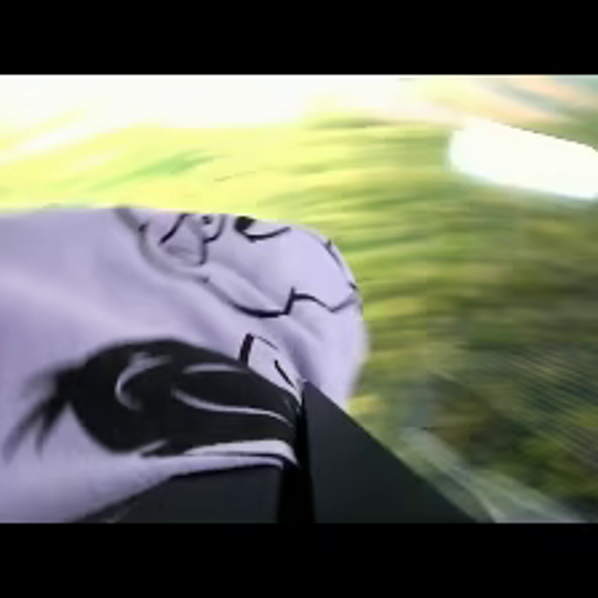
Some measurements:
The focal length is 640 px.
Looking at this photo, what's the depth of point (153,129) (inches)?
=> 12.1 in.
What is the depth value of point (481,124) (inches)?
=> 16.4 in.
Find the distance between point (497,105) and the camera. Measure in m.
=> 0.425 m.
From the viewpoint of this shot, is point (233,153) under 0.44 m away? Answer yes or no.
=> Yes.
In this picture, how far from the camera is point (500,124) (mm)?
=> 425 mm.
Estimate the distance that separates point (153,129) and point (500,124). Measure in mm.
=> 241 mm.
